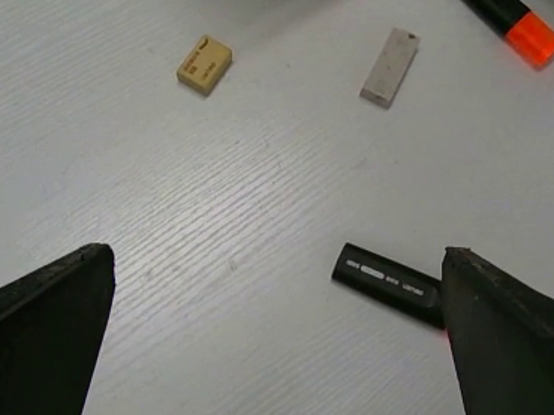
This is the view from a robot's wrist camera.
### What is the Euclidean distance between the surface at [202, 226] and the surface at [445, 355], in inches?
approx. 6.5in

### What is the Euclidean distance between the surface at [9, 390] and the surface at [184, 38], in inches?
approx. 12.7in

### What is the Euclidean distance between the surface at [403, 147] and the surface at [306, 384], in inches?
approx. 6.3in

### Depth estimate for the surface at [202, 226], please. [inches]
approx. 14.1in

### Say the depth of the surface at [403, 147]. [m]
approx. 0.382m

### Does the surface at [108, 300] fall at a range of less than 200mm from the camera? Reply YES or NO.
YES

